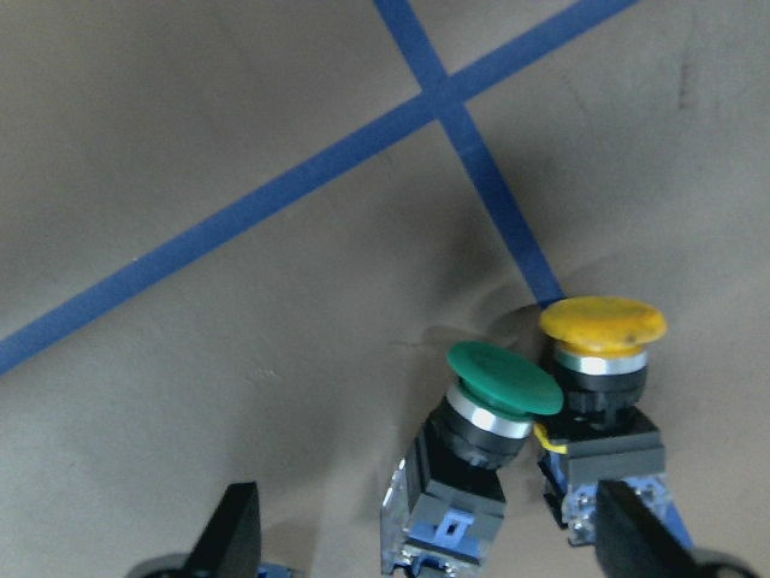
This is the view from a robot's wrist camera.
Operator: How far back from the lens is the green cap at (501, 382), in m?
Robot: Approx. 0.162 m.
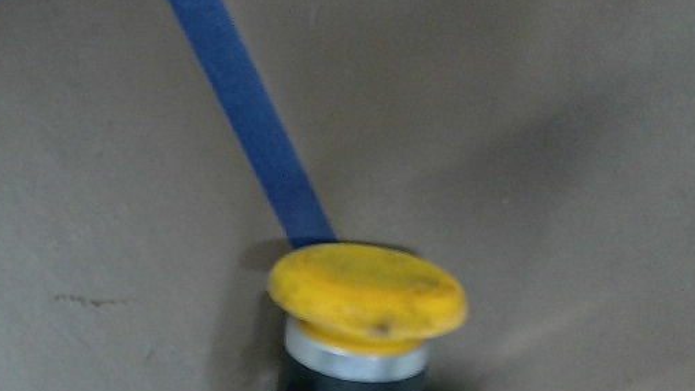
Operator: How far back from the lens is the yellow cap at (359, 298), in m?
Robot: Approx. 0.116 m.
